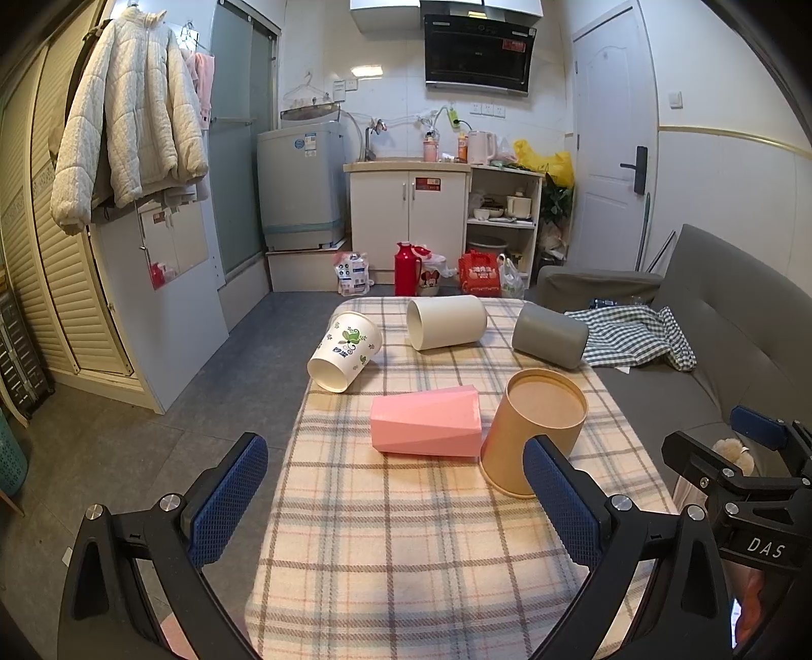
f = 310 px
Q1. After a pan to centre the grey cup at pixel 551,334 that goes twice as far as needed, on which side of centre does the grey cup at pixel 551,334 end up, right or left?
A1. Left

Q2. Sweeping a sheet leftward across the whole view, which ends up covered first: the white printed paper cup at pixel 345,351 or the grey cup at pixel 551,334?
A2. The grey cup

